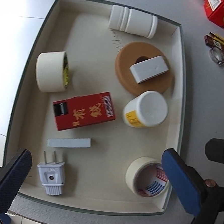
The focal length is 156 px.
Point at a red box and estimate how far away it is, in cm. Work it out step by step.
Pixel: (84, 110)
Endpoints: (54, 116), (113, 105)
Span in pixels = sqrt((113 - 54)**2 + (116 - 105)**2) = 60 px
True span ~ 6.5 cm
Distance from the camera = focal length * true span / span in pixels = 156 * 6.5 / 60 = 16.9 cm
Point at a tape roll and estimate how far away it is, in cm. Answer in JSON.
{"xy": [147, 177], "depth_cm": 18.4}
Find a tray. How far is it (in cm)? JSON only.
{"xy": [100, 182], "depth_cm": 17.8}
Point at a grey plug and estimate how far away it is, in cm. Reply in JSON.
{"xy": [51, 176], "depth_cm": 16.1}
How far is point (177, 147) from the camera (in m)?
0.17
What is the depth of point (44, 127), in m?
0.18
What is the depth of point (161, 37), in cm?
22.4
